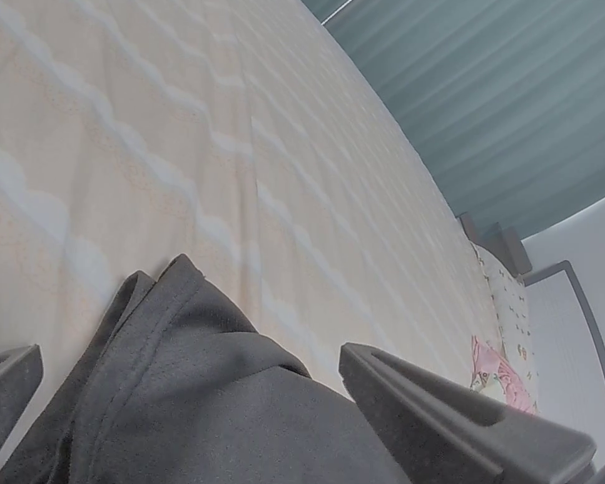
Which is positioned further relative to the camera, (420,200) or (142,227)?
(420,200)

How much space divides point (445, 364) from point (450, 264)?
0.403 meters

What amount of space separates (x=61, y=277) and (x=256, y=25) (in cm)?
50.8

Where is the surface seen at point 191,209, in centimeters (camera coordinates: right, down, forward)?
(-6.6, -1.9, 18.8)

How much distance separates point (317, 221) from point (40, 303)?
0.255 meters

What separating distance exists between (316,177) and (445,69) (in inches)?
56.36

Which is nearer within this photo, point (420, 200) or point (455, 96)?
point (420, 200)

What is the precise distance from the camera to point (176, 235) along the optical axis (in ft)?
0.560

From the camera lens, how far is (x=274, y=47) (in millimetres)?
470

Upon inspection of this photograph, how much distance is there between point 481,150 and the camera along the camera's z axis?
1.664 meters

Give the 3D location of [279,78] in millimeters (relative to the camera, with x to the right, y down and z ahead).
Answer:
(-22, -221, 415)

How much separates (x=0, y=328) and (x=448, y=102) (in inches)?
70.73

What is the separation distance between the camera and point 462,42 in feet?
4.317

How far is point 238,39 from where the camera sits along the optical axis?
1.184ft

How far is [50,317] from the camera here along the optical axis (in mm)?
100

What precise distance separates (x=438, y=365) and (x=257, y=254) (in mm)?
392

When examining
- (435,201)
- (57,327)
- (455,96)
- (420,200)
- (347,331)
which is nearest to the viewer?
(57,327)

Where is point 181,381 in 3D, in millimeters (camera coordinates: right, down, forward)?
(-43, 56, 117)

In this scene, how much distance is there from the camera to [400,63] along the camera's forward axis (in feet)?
4.641

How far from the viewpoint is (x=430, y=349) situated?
1.550 feet

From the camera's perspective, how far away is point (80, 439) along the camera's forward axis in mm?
85

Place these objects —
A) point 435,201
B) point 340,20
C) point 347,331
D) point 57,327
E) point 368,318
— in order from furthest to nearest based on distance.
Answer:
point 340,20, point 435,201, point 368,318, point 347,331, point 57,327
